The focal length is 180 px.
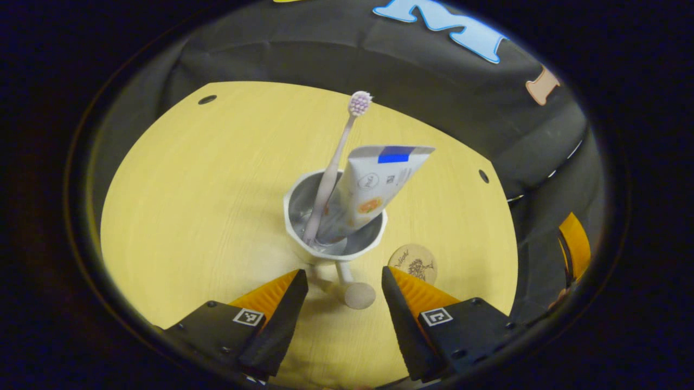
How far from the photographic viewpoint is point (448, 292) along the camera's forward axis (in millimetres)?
241

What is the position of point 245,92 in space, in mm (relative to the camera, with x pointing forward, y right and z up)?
(347, -293, 355)

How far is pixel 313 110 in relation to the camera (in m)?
0.363

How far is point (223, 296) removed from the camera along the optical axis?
0.498ft

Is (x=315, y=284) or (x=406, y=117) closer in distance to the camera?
(x=315, y=284)

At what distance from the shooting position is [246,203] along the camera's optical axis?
0.226 meters

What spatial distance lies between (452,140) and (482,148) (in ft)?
0.487

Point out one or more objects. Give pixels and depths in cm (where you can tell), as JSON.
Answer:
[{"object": "white faceted cup", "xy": [303, 246], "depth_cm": 12.0}, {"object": "wooden desktop", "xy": [206, 179], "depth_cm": 22.0}, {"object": "white toothpaste tube", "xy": [379, 184]}, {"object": "round cork coaster", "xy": [415, 261], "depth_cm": 25.7}, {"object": "pale toothbrush", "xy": [327, 182]}]

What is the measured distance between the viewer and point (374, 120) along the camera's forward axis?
1.324 feet

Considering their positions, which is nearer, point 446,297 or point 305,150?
point 446,297

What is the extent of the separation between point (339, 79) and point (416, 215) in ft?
1.534

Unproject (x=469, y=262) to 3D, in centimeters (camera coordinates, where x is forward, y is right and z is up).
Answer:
(28.4, 27.0, -15.8)

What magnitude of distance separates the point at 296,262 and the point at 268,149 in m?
0.222

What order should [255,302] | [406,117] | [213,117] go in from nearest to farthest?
[255,302]
[213,117]
[406,117]

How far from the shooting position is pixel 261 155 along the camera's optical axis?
0.269m

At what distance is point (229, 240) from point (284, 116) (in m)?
0.308

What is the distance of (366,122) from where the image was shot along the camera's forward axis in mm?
390

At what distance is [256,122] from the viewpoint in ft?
0.988
